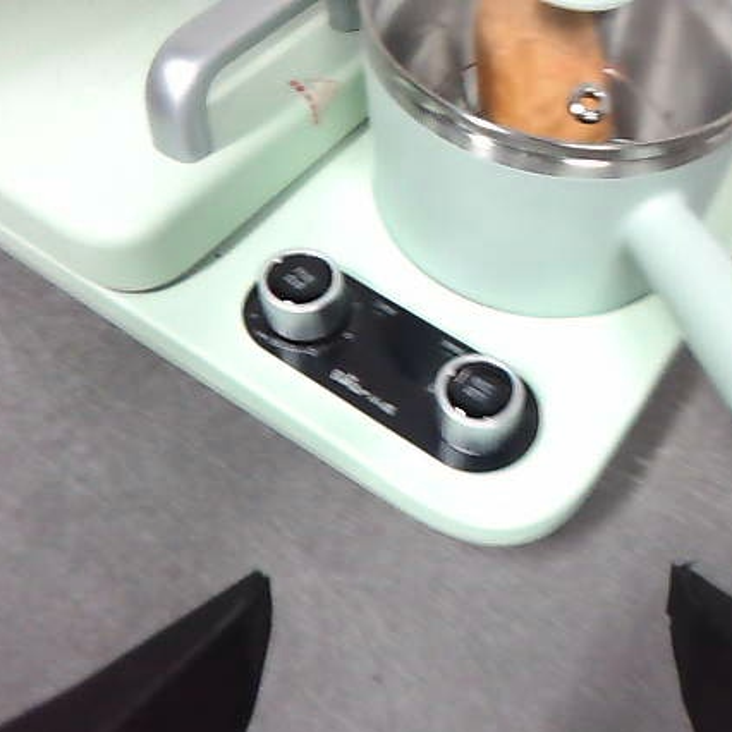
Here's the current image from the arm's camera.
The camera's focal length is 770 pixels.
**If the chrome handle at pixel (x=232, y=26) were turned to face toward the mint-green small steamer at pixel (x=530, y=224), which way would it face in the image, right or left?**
Right

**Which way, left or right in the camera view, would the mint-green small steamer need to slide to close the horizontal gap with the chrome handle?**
Left

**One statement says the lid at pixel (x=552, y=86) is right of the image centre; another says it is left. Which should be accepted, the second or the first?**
The first

